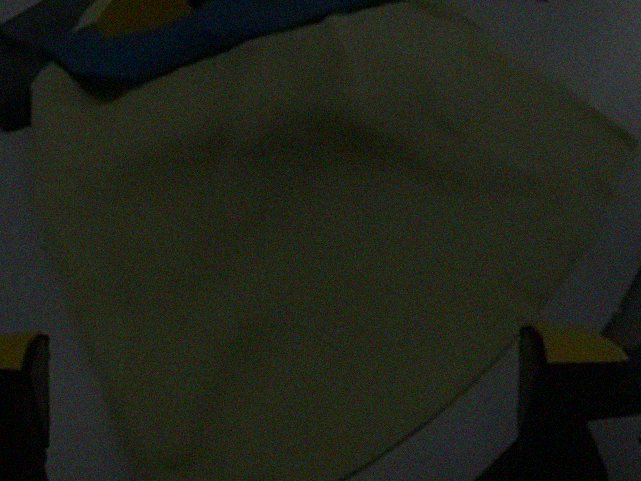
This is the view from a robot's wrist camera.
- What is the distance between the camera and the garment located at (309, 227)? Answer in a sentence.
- From the look of it, the garment located at (309, 227) is 20.6 cm from the camera.
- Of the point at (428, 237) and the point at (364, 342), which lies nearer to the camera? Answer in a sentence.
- Comparing the point at (428, 237) and the point at (364, 342), the smaller distance from the camera belongs to the point at (364, 342).
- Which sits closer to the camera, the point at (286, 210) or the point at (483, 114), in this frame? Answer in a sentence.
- From the camera's viewpoint, the closer of the point at (286, 210) and the point at (483, 114) is the point at (286, 210).
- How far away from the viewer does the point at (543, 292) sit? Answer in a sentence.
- Relative to the camera, the point at (543, 292) sits at a depth of 20.3 cm.
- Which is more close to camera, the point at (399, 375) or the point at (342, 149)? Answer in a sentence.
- Comparing the point at (399, 375) and the point at (342, 149), the smaller distance from the camera belongs to the point at (399, 375).
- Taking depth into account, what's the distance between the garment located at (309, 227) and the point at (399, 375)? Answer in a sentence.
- The point at (399, 375) lies at a distance from the garment located at (309, 227) of about 8.1 cm.
